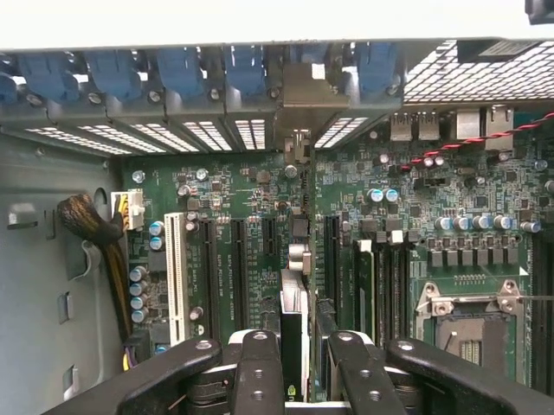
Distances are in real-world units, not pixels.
The straight-line distance between the spot at pixel column 171, row 308 and the spot at pixel column 543, row 95 is twenty-five centimetres.
The scene depth at the spot at pixel column 157, row 245 is twenty-two centimetres.
From where the picture was taken, the spot at pixel column 121, row 290 is about twenty-one centimetres away.
The distance of the spot at pixel column 35, row 342 from the spot at pixel column 121, row 290 is about seven centimetres.
The spot at pixel column 35, row 342 lies at roughly fifteen centimetres from the camera.
Relative to the camera, the spot at pixel column 450, row 234 sits at a depth of twenty-three centimetres.
